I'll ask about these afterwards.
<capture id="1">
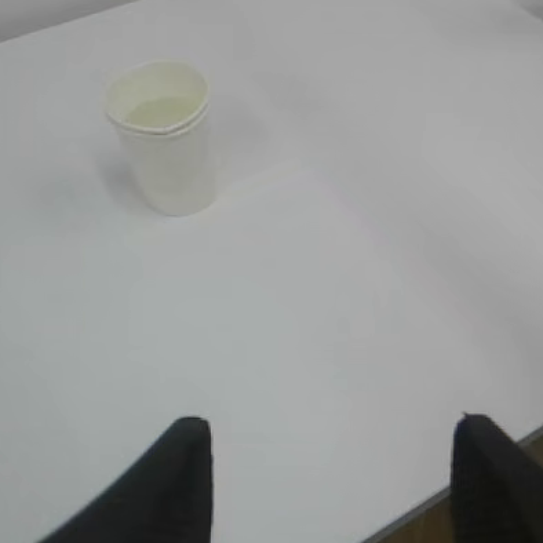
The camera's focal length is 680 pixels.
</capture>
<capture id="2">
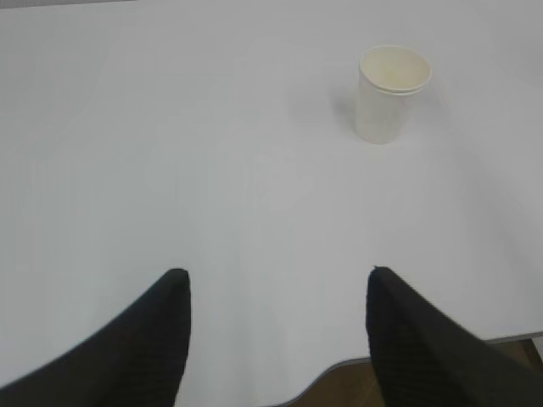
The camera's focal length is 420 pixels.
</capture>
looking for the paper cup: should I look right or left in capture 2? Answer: right
